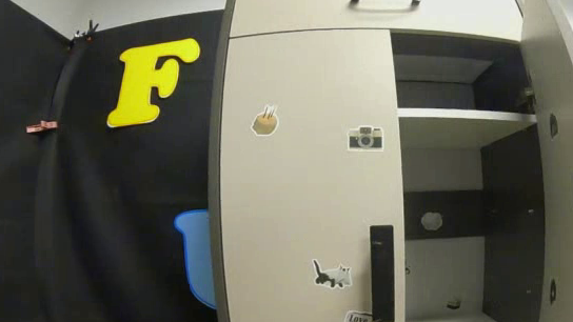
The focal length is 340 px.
**At what distance from the camera does the cat near (331,275) appear (m)? A rough figure will do.**
0.43 meters.

**How much is the distance from the shoe cabinet near (320,229) to the cat near (331,275) (m)? A rough figure will do.**
0.07 meters.

**quick check: the shoe cabinet near (320,229) or pixel (204,31) closer to cam?**
The shoe cabinet near (320,229).

**Depth of pixel (320,142) from the viewer (m)? A rough figure will do.**
0.47 meters.

**For this image, determine the depth of pixel (294,145). Give it in m. A rough figure will do.**
0.47 meters.

